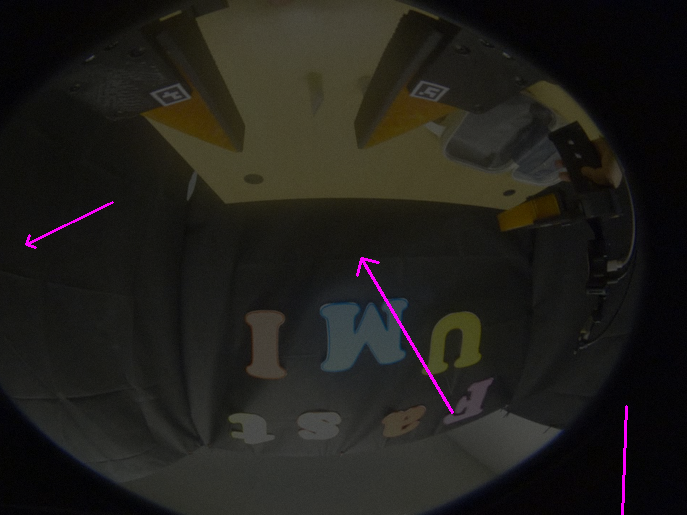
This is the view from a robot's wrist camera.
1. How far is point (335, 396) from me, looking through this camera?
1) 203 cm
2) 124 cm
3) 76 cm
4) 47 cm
3
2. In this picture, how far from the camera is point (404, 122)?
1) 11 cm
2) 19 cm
1
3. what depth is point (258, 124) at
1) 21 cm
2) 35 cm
2
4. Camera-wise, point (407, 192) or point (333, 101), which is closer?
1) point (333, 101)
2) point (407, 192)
1
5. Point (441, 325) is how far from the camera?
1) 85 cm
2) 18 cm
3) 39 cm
1
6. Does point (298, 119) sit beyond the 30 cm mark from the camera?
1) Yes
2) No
1
